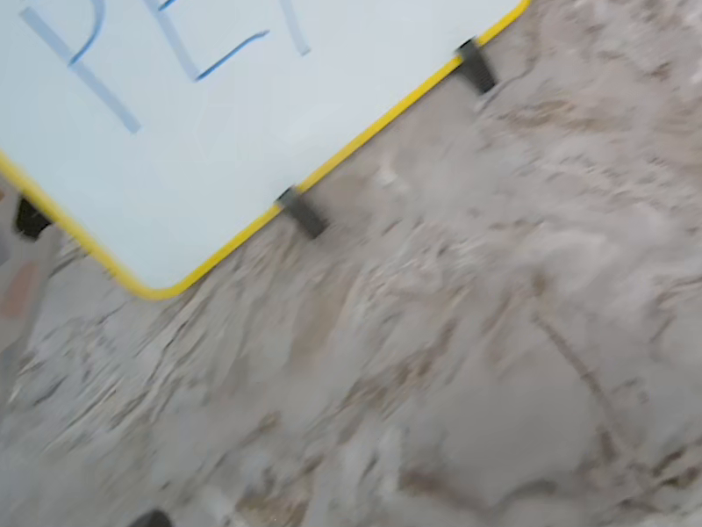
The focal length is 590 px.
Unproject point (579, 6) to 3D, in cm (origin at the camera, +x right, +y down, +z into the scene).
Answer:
(15.1, -16.0, 35.8)

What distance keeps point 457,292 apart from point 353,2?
0.167 meters

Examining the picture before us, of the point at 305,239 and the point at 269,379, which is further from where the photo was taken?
the point at 305,239

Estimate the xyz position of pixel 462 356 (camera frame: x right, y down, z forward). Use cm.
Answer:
(5.5, 4.1, 28.2)

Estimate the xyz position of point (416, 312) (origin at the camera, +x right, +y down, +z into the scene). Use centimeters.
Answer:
(3.6, 2.3, 30.7)

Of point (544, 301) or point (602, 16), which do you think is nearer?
point (544, 301)

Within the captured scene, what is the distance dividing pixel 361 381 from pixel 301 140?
13.8cm

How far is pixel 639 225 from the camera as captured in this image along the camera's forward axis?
26.7 cm

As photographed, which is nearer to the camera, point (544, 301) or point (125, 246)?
point (544, 301)

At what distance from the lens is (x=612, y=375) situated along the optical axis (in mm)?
242

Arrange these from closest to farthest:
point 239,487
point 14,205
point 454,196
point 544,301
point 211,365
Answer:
point 544,301 → point 239,487 → point 454,196 → point 211,365 → point 14,205

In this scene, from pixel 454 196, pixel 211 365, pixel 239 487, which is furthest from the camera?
pixel 211 365

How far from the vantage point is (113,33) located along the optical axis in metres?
0.323

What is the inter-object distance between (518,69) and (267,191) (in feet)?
0.560

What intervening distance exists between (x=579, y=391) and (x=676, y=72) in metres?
0.182

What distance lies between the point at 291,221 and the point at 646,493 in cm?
24.8

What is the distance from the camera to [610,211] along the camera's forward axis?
0.278 meters

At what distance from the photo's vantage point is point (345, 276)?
0.342m

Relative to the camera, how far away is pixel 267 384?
33.2 cm

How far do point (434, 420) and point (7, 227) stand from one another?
1.413 feet

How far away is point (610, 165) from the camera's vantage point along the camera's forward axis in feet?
0.953

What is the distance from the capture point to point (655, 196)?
270mm

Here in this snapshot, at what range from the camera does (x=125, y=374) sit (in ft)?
1.267
